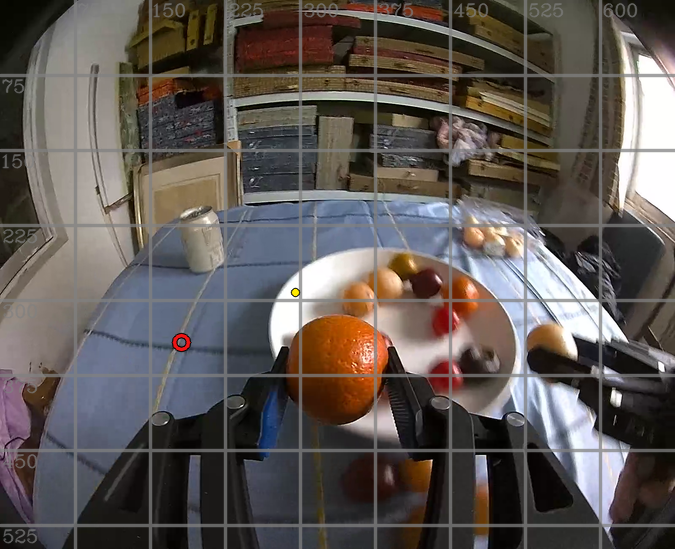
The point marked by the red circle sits 251mm from the camera.
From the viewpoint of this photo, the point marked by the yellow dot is 282mm away.
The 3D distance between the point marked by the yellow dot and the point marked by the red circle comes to 147mm.
